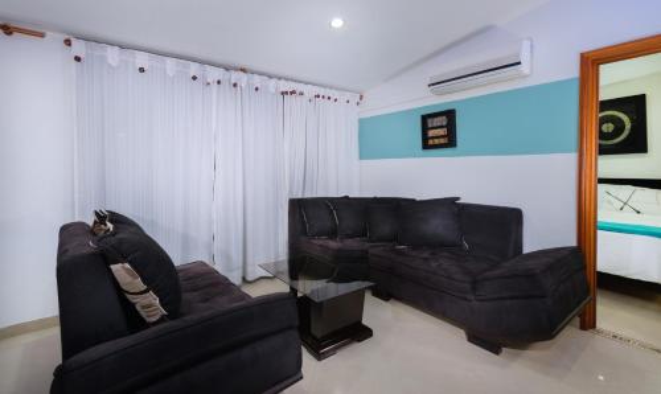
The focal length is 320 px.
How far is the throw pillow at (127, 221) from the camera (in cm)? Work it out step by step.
Opposite edges: (109, 218), (144, 230)
Real span ≈ 23.9 cm
Apparent span = sqrt((144 - 109)^2 + (230 - 218)^2) = 37 px
Depth = focal length * real span / apparent span = 320 * 23.9 / 37 = 206.7 cm
